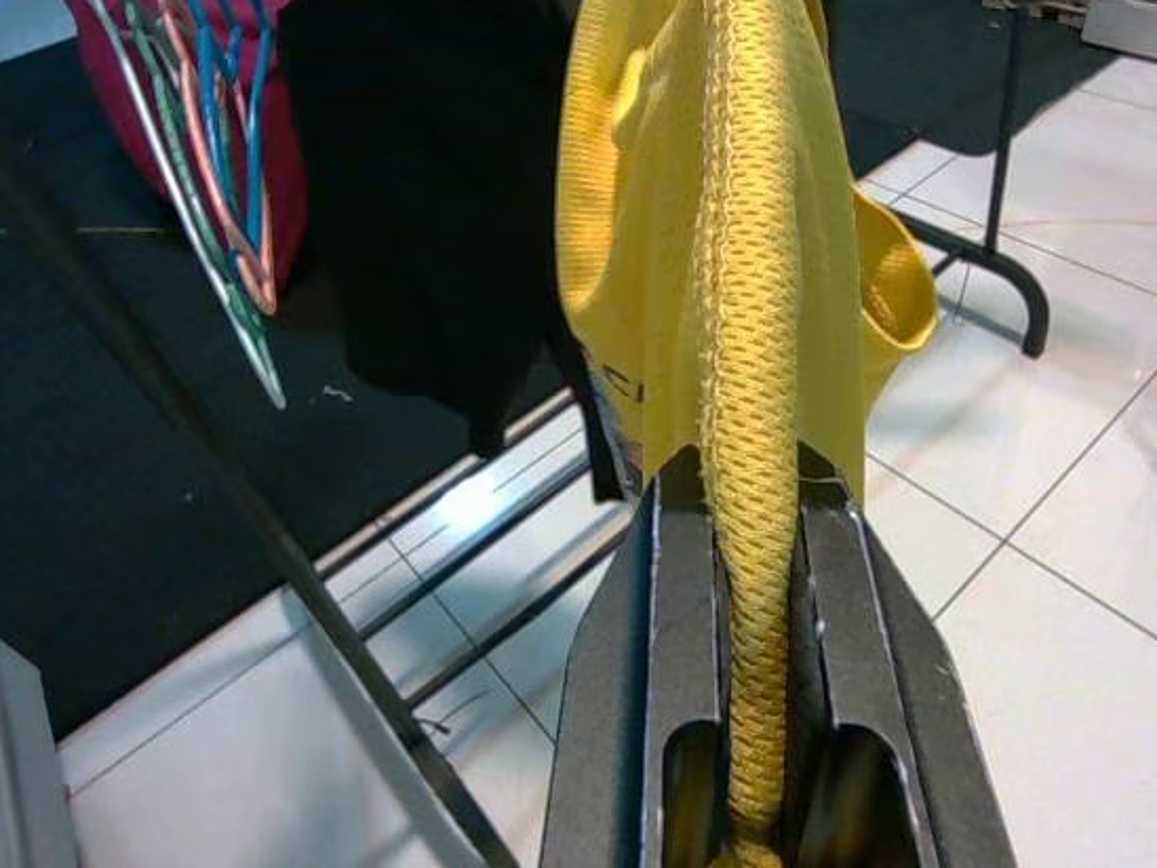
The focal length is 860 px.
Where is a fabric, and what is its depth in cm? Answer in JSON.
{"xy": [742, 298], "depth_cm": 8.3}
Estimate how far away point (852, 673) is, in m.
0.067
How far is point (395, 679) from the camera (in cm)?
99.9
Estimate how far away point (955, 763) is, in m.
0.064
